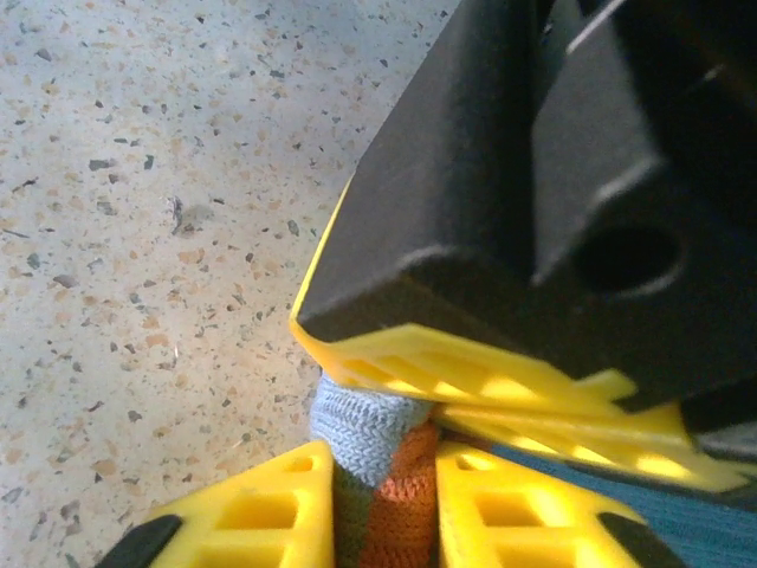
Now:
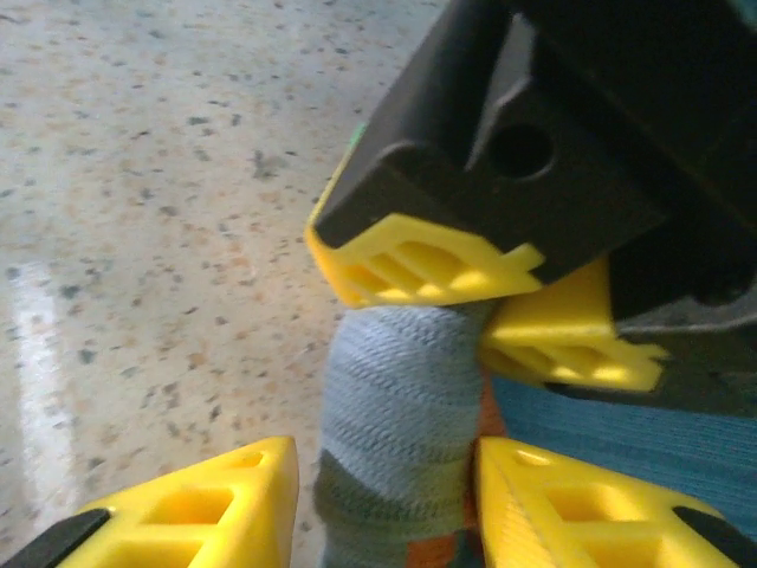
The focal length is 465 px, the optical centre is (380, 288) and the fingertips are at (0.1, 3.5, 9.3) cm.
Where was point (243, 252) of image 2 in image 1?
[161, 327]
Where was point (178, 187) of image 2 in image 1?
[76, 250]
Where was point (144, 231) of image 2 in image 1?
[33, 308]
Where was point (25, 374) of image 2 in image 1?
out of view
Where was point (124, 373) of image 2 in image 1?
[6, 497]
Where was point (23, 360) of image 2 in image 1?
out of view
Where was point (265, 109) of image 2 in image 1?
[185, 147]
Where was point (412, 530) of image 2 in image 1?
out of view
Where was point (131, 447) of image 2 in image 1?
out of view
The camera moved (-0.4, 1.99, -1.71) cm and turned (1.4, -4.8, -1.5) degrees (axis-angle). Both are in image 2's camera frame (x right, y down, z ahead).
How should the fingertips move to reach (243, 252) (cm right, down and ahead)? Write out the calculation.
In image 1: (161, 327)
Lens distortion: small
Corrected for the turn = (161, 327) rotated by (-1.4, 4.8, 1.5) degrees = (205, 332)
Disparity in y = 332 - 252 = 80 px
Pixels from centre = 332 - 288 = 44 px
Depth = (focal length · move down - pixels from centre · move ahead) / disparity = (465 · 1.99 - 44 · (-1.71)) / 80 = (925.35 - (-75.24)) / 80 = 1000.59 / 80 = 12.5 cm
Right of the camera = (x - centre x) · depth / focal length = (243 - 380) · 12.5 / 465 = -3.7 cm
Down from the camera = (y - centre y) · depth / focal length = (252 - 288) · 12.5 / 465 = -1.0 cm
From the fingertips = (right, down, depth) - fingertips = (-3.7, -1.0, 12.5) - (0.1, 3.5, 9.3) = (-3.8, -4.5, 3.2) cm
Would closing now pinch that exact spot? no
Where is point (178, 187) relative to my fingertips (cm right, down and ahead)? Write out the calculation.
In image 1: (76, 250)
Lens distortion: small
Corrected for the turn = (76, 250) rotated by (-1.4, 4.8, 1.5) degrees = (130, 256)
Disparity in y = 256 - 187 = 69 px
Pixels from centre = 256 - 288 = -32 px
Depth = (focal length · move down - pixels from centre · move ahead) / disparity = (465 · 1.99 - (-32) · (-1.71)) / 69 = (925.35 - 54.72) / 69 = 870.63 / 69 = 12.6 cm
Right of the camera = (x - centre x) · depth / focal length = (178 - 380) · 12.6 / 465 = -5.5 cm
Down from the camera = (y - centre y) · depth / focal length = (187 - 288) · 12.6 / 465 = -2.7 cm
From the fingertips = (right, down, depth) - fingertips = (-5.5, -2.7, 12.6) - (0.1, 3.5, 9.3) = (-5.6, -6.2, 3.3) cm
Would closing now pinch that exact spot? no
